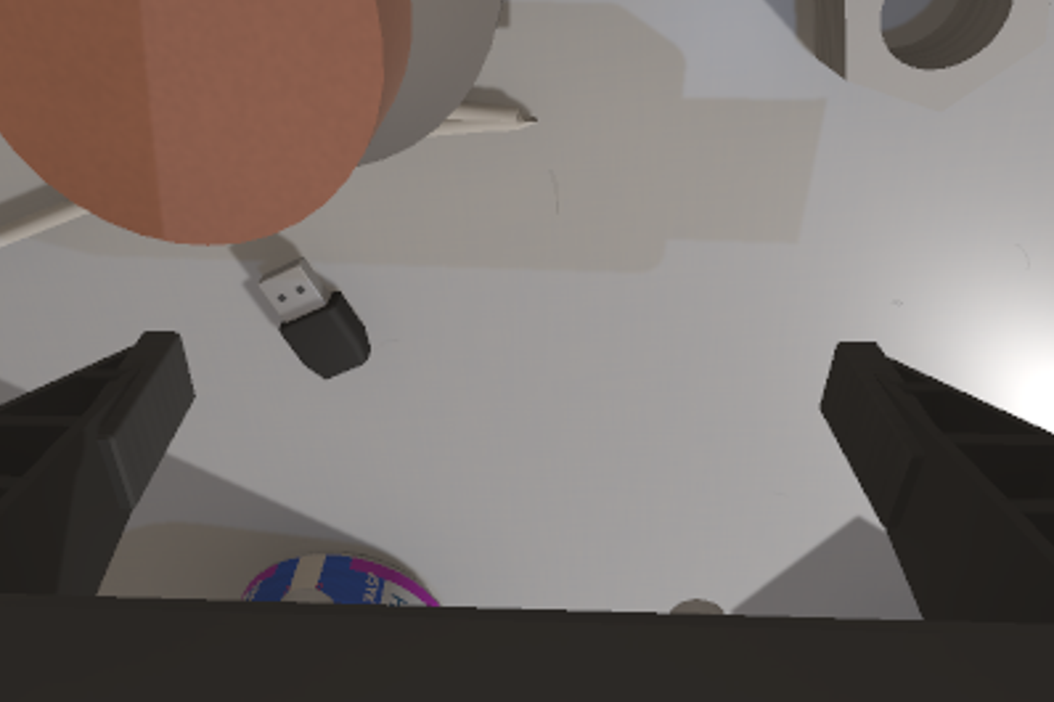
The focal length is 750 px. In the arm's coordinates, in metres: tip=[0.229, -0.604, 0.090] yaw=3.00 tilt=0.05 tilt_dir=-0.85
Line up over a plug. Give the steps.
Plug: pixel (316, 319)
Spot straight below the gripper: (511, 226)
Error right in the image ≈ -0.046 m
Error up in the image ≈ -0.021 m
Image right, in the arm's axes = (cos(yaw), sin(yaw)) = (cos(3.00), sin(3.00)) = (-0.990, 0.141)
Image up, in the arm's axes = (-sin(yaw), cos(yaw)) = (-0.141, -0.990)
Move = error right * image right + error up * image up = -0.046 * (-0.990, 0.141) + (-0.021) * (-0.141, -0.990) = (0.049, 0.014) m
New position = tip + move = (0.229, -0.604) + (0.049, 0.014) = (0.278, -0.590) m
Length of the move = sqrt(0.049^2 + 0.014^2) = 0.051 m
Lined up to begin with (within 0.02 m)? 0.051 >= 0.02, so no
